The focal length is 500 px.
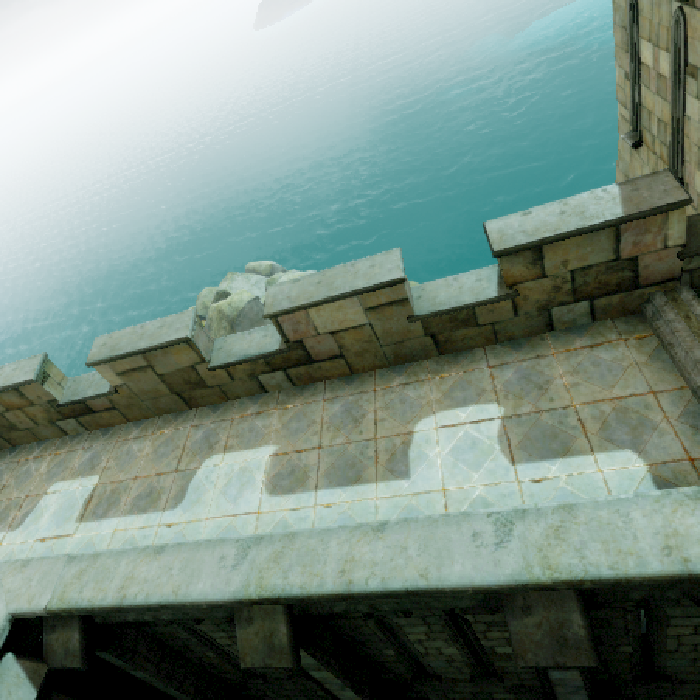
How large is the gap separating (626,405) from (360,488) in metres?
3.63

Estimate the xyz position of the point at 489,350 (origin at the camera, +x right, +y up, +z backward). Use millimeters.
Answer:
(2187, 37, -8278)

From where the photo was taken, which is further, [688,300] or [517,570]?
[688,300]

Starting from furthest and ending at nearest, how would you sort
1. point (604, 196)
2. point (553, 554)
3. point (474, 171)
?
point (474, 171)
point (604, 196)
point (553, 554)

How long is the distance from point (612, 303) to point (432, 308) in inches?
100

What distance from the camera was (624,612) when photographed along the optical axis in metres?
6.50

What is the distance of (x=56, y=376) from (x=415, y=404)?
24.2ft

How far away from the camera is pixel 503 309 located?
782cm

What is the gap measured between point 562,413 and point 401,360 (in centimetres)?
259

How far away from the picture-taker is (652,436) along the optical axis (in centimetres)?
650

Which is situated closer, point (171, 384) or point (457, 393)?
point (457, 393)

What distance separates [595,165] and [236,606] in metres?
60.6

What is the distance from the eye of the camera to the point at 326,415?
8489mm

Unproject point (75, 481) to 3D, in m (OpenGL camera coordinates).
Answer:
(-5.45, -2.59, -9.50)

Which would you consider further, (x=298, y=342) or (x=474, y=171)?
(x=474, y=171)

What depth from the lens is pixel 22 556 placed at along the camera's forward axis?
339 inches

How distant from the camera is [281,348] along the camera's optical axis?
8498mm

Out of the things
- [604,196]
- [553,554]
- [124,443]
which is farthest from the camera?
[124,443]

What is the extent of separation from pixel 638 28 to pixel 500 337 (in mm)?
5469

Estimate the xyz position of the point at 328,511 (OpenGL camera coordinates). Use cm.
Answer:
(-35, -224, -721)

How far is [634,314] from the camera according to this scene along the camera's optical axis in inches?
308

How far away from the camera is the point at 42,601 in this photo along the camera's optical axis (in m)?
7.03

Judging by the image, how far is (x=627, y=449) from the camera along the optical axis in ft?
21.3
